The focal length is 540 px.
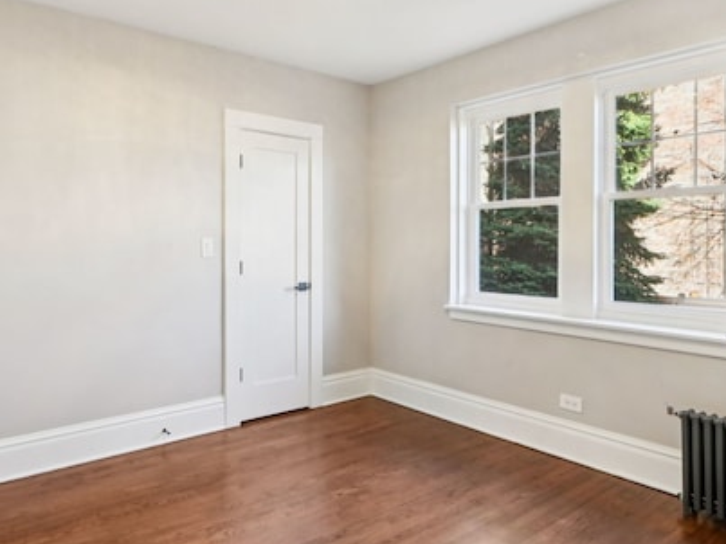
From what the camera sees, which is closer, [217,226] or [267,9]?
[267,9]

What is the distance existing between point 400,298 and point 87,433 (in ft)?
8.30

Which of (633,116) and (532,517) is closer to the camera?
(532,517)

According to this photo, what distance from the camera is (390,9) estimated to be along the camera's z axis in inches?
124

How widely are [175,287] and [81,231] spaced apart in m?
0.69

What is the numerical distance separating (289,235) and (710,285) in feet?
8.51

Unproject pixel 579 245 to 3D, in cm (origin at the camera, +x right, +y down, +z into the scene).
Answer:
(128, -15, 350)

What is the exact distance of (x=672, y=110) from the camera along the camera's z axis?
323 cm

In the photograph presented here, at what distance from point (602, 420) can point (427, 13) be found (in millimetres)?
2544

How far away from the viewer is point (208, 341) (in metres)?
3.63

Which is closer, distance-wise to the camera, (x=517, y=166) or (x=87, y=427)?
(x=87, y=427)

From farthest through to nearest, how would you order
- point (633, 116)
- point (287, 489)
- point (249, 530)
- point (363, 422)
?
point (363, 422)
point (633, 116)
point (287, 489)
point (249, 530)

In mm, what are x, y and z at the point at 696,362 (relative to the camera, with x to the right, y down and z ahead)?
(1655, 463, 3007)

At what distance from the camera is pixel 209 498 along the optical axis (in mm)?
2684

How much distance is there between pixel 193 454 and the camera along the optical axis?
127 inches

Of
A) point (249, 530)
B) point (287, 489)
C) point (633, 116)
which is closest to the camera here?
point (249, 530)

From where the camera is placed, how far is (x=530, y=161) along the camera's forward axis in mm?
3839

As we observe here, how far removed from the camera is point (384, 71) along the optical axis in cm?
430

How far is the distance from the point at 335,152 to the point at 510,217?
1452 mm

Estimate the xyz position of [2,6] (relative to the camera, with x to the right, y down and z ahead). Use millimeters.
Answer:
(-1944, -1437, 2722)

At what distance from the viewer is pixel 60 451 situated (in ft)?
9.60

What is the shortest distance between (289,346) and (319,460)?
1101 mm

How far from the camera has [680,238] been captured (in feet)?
10.5
